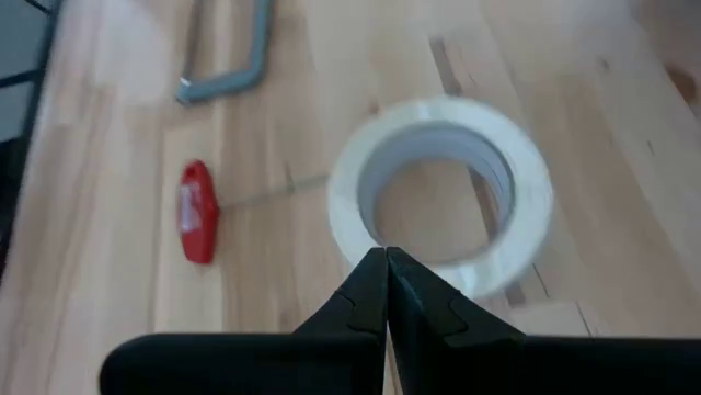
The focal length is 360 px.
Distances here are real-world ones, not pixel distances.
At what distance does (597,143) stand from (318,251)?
0.599 ft

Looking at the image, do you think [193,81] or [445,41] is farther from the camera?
[193,81]

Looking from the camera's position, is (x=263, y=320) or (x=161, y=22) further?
(x=161, y=22)

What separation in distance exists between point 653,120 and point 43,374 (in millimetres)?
423

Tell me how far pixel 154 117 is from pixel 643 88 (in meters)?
0.36

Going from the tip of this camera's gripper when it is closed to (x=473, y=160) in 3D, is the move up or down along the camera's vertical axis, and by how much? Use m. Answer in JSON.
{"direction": "up", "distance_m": 0.041}

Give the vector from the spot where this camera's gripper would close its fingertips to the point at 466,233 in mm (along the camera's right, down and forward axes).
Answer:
(57, 2, 100)

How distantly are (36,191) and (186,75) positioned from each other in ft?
0.53

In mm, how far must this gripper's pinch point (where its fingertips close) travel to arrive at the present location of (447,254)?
109

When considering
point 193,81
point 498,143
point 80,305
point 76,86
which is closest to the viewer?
point 498,143

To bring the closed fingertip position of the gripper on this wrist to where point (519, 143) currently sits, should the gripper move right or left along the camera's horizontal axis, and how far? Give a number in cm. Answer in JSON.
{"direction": "right", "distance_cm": 7.6}

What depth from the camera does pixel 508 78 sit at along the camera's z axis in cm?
23.9

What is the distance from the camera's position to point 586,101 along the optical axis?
0.22 meters

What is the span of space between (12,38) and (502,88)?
50.6 cm

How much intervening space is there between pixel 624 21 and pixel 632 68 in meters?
0.04

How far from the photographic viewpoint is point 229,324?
222 mm

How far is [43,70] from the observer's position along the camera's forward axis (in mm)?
353

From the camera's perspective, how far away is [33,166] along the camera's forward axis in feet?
1.02

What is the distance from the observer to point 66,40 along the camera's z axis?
36.4 cm

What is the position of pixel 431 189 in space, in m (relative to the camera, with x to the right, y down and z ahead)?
(0.050, -0.006, 0.224)

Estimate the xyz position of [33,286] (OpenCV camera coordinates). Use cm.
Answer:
(-24.0, 6.6, 26.4)

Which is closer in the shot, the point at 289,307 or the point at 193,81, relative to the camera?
the point at 289,307

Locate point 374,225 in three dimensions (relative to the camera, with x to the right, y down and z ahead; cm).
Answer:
(1.4, 1.7, 22.3)

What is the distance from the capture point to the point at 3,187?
30.2cm

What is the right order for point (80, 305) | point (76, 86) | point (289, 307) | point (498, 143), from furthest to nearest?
1. point (76, 86)
2. point (80, 305)
3. point (289, 307)
4. point (498, 143)

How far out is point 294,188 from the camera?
24.6 centimetres

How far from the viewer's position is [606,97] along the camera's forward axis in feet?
0.72
